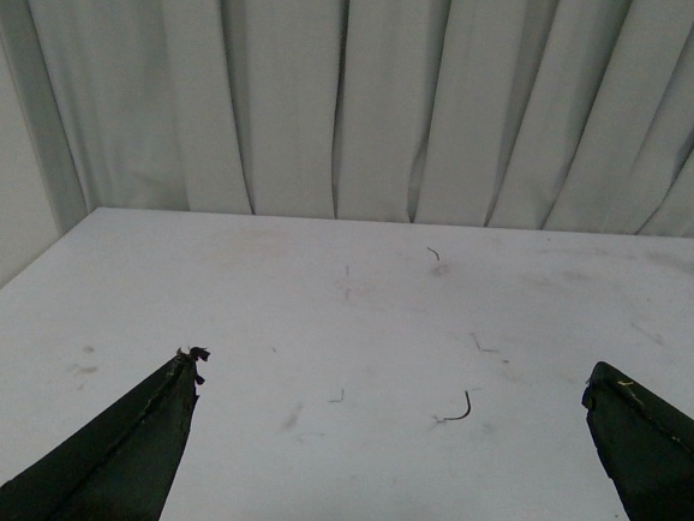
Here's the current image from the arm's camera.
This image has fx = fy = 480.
**The point at <24, 300> or the point at <335, 390>: which one is nearer the camera?**
point at <335, 390>

**Estimate the camera's range to the point at <63, 55>. [centimetres] Just the number.**
58.9

**Please report the distance between the lens and the point at <544, 241>. [centimetres] Just the number.**
69.0

